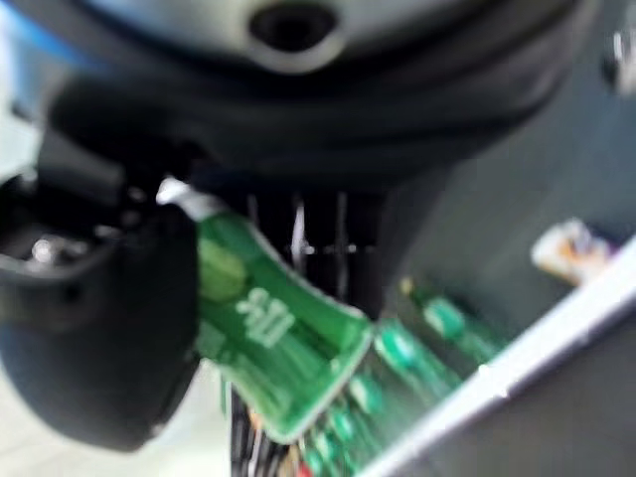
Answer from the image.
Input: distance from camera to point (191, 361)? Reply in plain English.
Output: Around 7.7 centimeters.
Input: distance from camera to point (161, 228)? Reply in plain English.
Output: Around 6.1 centimeters.
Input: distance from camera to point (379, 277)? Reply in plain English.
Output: Around 10.9 centimeters.
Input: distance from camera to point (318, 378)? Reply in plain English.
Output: Around 8.0 centimeters.
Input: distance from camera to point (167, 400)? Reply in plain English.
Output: Around 7.3 centimeters.
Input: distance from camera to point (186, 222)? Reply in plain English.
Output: Around 6.6 centimeters.
